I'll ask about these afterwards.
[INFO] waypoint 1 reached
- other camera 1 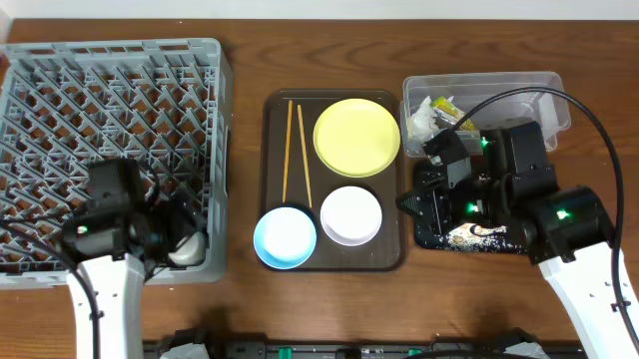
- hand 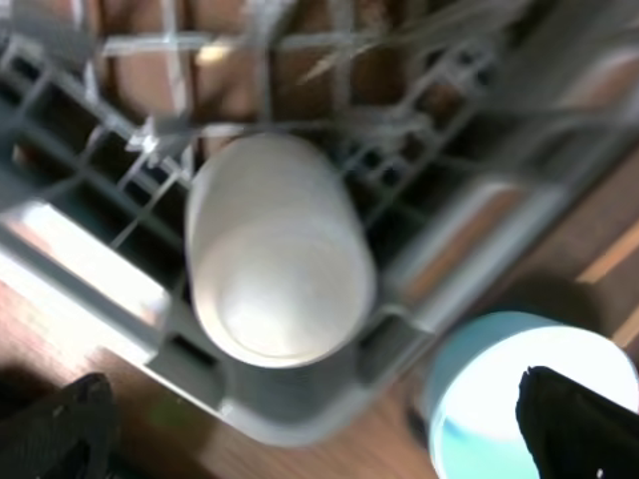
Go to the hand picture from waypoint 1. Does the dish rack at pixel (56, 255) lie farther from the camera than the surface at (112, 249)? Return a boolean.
false
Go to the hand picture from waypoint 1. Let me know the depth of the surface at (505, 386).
0.284 meters
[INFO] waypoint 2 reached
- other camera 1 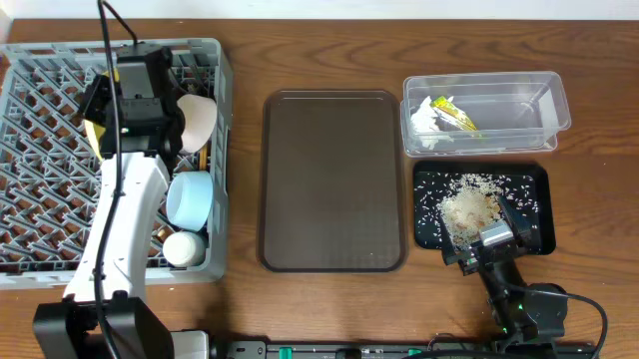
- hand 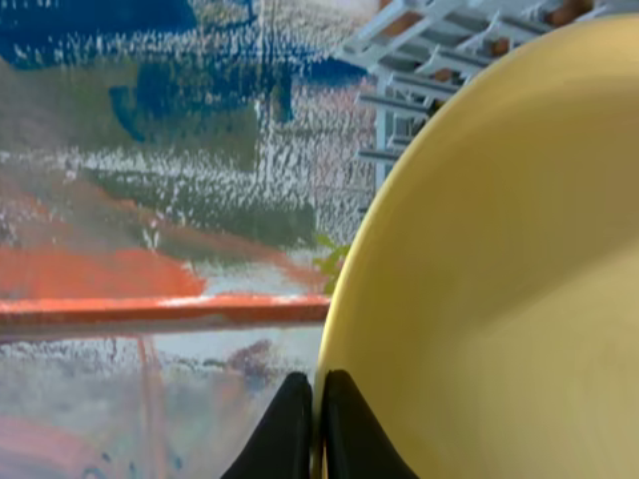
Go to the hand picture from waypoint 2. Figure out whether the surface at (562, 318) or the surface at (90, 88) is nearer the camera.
the surface at (562, 318)
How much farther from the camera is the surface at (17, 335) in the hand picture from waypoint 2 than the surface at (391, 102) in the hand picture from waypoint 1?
0.171 meters
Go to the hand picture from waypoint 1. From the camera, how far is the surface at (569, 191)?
0.144 meters
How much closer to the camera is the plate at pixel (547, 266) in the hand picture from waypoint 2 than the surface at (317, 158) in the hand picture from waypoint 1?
0.068 meters
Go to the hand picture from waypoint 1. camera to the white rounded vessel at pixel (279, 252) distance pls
0.127 meters
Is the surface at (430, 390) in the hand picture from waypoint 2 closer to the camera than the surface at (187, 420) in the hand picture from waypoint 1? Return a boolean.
true
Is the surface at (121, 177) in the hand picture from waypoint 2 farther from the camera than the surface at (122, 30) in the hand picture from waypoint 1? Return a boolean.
true
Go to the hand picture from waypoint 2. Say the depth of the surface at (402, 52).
0.413 meters
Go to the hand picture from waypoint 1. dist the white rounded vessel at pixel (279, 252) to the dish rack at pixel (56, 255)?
0.074 meters
